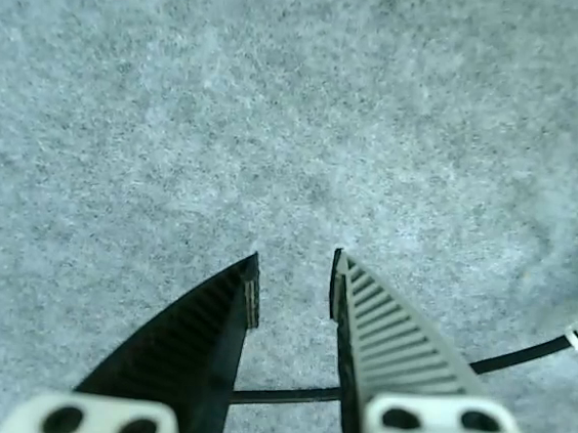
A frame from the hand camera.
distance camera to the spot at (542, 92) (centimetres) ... 13.8
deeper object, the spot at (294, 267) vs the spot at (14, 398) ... spot at (14, 398)
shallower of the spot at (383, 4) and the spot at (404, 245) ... spot at (383, 4)
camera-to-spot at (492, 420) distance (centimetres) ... 7.6
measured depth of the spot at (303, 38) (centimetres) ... 13.0
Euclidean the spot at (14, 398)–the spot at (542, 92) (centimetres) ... 22.3
